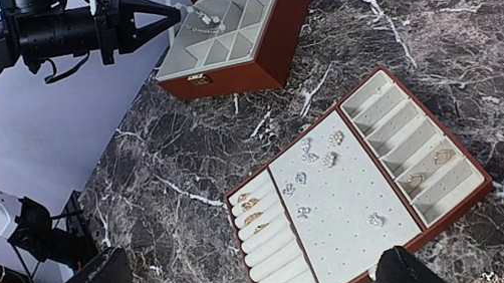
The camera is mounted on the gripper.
the box seen at (376, 179) along-axis distance ahead of gripper	0.14 m.
the box seen at (376, 179) sideways correction	Right by 0.10 m.
